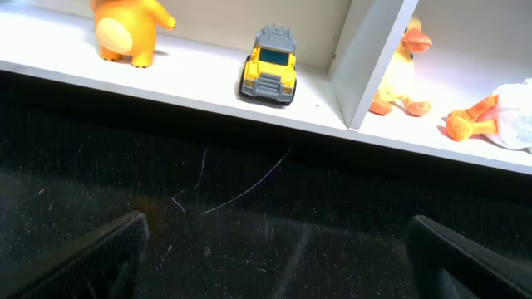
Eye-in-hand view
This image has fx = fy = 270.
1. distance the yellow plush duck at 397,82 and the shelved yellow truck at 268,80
181 millimeters
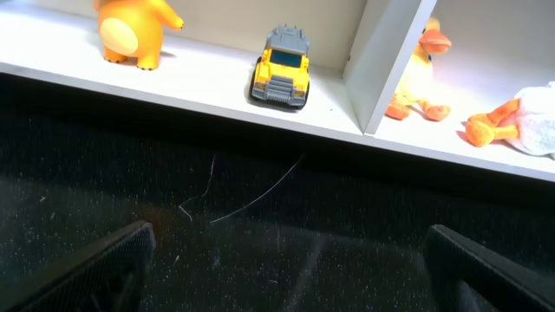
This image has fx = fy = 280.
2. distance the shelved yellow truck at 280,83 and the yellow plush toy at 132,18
166 millimeters
